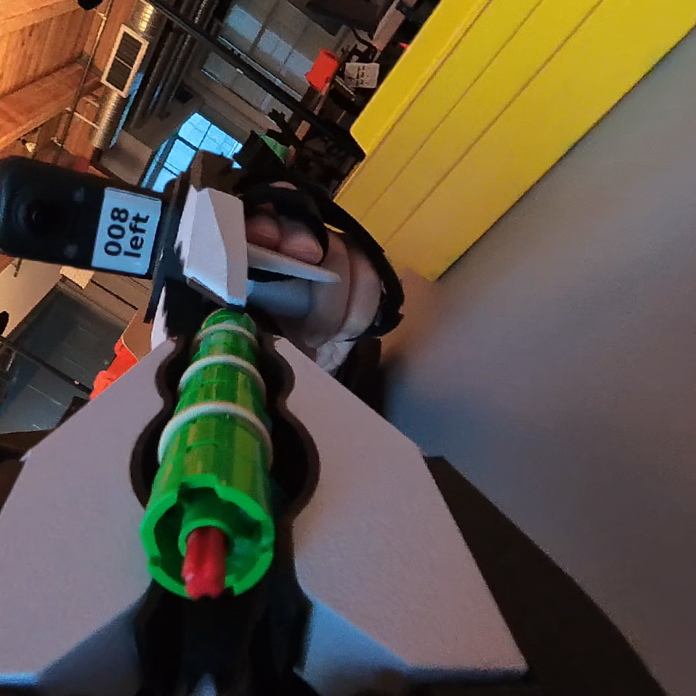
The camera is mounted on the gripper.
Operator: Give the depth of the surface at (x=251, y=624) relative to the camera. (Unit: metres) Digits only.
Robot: 0.089
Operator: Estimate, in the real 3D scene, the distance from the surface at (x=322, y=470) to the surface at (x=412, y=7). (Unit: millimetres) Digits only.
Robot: 1607
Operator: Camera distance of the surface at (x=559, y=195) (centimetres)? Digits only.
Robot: 38.8
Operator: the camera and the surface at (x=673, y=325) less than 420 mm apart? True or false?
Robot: true
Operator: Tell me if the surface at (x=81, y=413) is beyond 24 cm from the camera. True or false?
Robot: false
